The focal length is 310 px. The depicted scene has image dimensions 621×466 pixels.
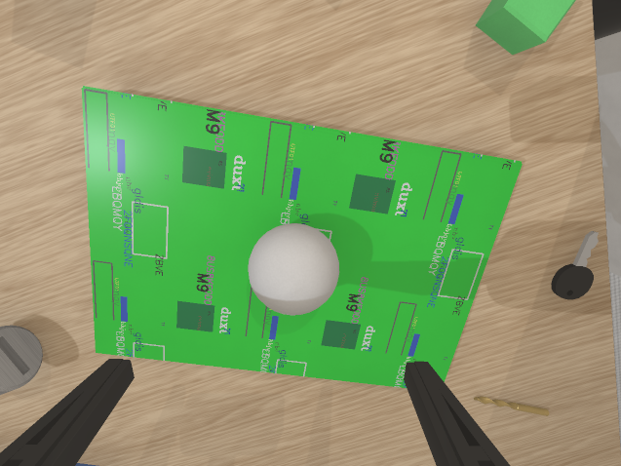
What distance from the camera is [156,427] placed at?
22.5cm

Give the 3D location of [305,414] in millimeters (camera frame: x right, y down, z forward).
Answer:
(-3, 133, 225)

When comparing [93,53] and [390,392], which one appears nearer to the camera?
[93,53]

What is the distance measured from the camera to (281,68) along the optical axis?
0.16 meters

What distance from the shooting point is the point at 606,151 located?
1.724ft

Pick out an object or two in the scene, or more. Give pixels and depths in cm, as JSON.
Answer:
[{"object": "cube", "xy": [523, 21], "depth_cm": 13.2}, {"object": "book", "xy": [255, 178], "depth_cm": 15.4}, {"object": "ball", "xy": [293, 269], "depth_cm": 12.4}, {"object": "key", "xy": [576, 273], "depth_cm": 19.2}]

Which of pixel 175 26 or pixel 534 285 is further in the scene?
pixel 534 285

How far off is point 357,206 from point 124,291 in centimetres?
13.6

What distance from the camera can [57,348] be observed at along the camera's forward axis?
0.20 m

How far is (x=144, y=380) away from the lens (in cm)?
21.3

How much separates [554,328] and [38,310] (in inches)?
13.31

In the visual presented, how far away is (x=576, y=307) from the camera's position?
0.669 ft

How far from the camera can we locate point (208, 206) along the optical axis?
0.16m

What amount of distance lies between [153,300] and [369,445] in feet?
0.64

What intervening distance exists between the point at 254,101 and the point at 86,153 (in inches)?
3.38

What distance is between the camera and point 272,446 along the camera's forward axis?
0.767 feet

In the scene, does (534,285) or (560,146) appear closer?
(560,146)

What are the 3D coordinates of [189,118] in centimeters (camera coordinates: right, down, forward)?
(-5.7, -5.4, 14.5)
